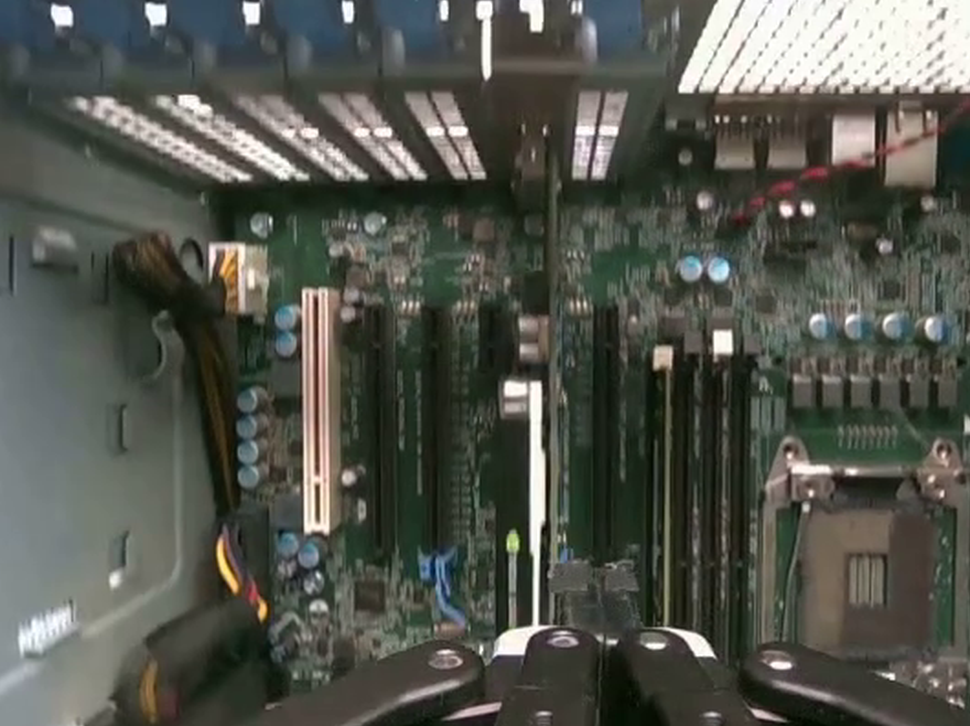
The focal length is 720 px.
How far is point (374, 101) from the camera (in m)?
0.170
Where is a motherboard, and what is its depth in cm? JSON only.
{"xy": [883, 361], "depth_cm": 25.9}
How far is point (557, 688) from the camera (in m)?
0.095
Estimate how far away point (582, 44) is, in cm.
15.3
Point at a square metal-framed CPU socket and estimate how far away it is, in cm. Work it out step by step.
Location: (864, 567)
Opposite edges: (763, 553), (969, 556)
Size in pixels = sqrt((969 - 763)^2 + (556 - 553)^2) = 206 px
True size: about 7.6 cm
Distance from the camera = focal length * true size / size in pixels = 720 * 7.6 / 206 = 26.6 cm
